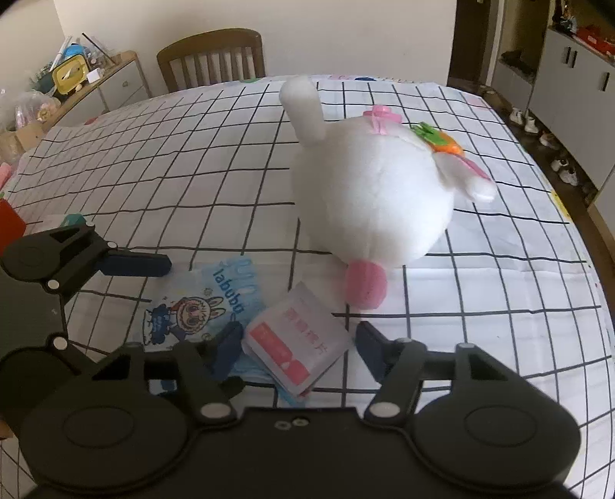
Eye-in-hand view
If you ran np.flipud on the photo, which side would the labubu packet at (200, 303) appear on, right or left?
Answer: left
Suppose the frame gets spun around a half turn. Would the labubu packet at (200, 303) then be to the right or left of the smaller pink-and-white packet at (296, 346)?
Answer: right
